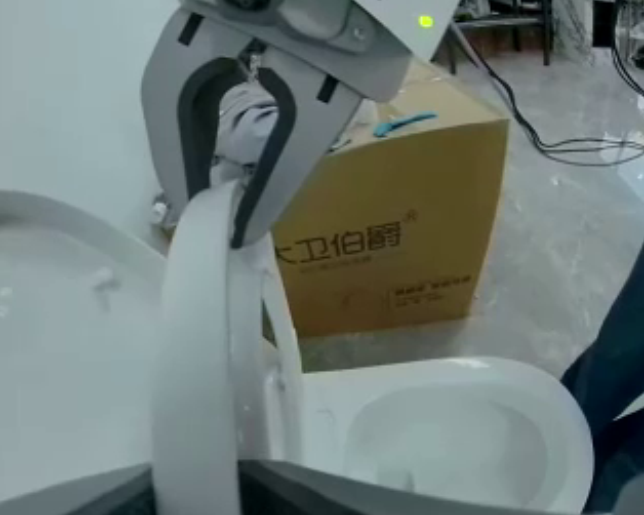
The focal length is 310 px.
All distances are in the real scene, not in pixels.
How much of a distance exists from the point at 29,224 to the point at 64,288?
6.5 centimetres

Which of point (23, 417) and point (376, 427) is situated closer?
point (23, 417)

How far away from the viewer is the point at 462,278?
0.919 metres

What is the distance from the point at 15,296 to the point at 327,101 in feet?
0.818

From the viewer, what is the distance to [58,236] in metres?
0.213

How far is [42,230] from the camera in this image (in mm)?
198

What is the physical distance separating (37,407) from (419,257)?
33.30 inches

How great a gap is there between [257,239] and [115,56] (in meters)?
0.897

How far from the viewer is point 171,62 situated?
126mm

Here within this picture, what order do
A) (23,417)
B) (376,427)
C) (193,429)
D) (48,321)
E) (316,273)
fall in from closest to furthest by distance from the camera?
1. (193,429)
2. (23,417)
3. (48,321)
4. (376,427)
5. (316,273)

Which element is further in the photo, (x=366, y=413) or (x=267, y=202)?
(x=366, y=413)

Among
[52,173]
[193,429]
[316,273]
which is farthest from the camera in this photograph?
[316,273]

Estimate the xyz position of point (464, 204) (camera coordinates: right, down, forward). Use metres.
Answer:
(0.329, -0.125, 0.749)

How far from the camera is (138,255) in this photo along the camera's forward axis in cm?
28.6

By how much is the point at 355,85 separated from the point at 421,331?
100.1 centimetres

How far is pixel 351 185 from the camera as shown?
687mm

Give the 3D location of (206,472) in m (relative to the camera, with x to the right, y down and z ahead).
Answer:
(-0.027, 0.056, 0.064)

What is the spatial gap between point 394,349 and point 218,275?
99.2 cm

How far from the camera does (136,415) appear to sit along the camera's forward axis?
0.742ft

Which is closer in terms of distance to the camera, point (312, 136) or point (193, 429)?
point (193, 429)

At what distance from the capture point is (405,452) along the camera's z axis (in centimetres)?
64.7

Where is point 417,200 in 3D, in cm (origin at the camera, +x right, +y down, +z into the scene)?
(21.2, -12.7, 72.8)

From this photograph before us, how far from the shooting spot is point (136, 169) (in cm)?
65.9
